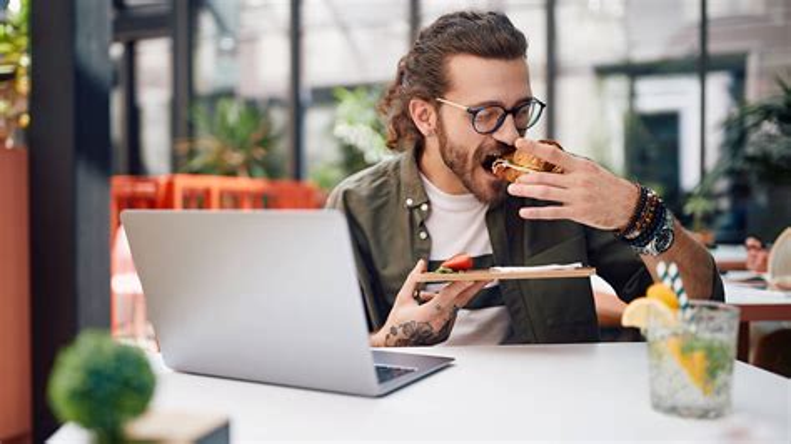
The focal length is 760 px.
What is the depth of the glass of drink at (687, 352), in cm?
88.4
